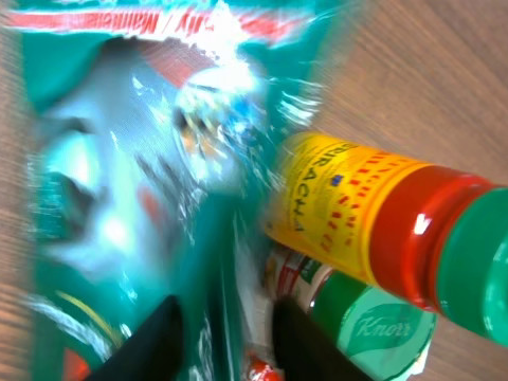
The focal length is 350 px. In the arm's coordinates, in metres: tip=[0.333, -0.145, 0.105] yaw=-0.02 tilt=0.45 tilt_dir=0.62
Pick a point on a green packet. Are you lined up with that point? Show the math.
Green packet: pixel (130, 169)
Going straight down, the gripper lands at: (172, 233)
Offset right in the picture ≈ -0.018 m
Offset up in the picture ≈ 0.031 m
Picture right, in the arm's axes = (cos(yaw), sin(yaw)) = (cos(-0.02), sin(-0.02)) = (1.000, -0.020)
Picture up, in the arm's axes = (-sin(yaw), cos(yaw)) = (0.020, 1.000)
Move = offset right × picture right + offset up × picture up = -0.018 × (1.000, -0.020) + 0.031 × (0.020, 1.000) = (-0.017, 0.031) m
Goal = tip + move = (0.333, -0.145) + (-0.017, 0.031) = (0.316, -0.114) m
Length of the move = √((-0.017)² + 0.031²) = 0.035 m
Lined up (within 0.02 m)? 0.035 ≥ 0.02, so no
